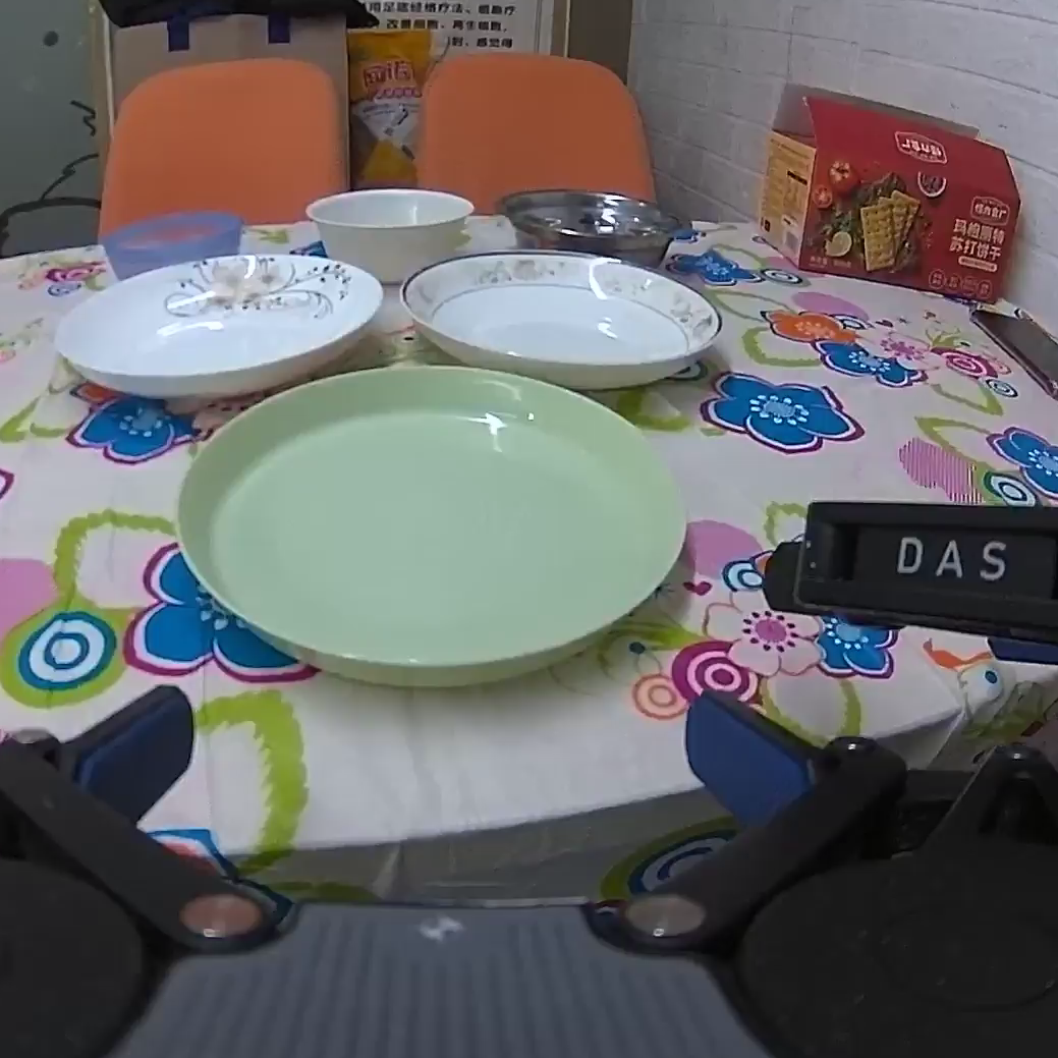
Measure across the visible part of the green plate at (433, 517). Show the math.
Real size: about 17.9 cm
Edges: (177, 525), (685, 525)
Size in pixels = 685 - 177 = 508 px
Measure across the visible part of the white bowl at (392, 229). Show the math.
Real size: about 10.4 cm
Edges: (319, 239), (469, 235)
Size in pixels = sqrt((469 - 319)^2 + (239 - 235)^2) = 150 px
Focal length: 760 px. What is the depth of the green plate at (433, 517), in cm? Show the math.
Depth = focal length * real size / size in pixels = 760 * 17.9 / 508 = 26.8 cm
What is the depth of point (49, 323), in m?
0.459
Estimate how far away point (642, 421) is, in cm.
35.6
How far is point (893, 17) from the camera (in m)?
0.644
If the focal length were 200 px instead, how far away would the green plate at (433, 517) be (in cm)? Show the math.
Depth = focal length * real size / size in pixels = 200 * 17.9 / 508 = 7.0 cm
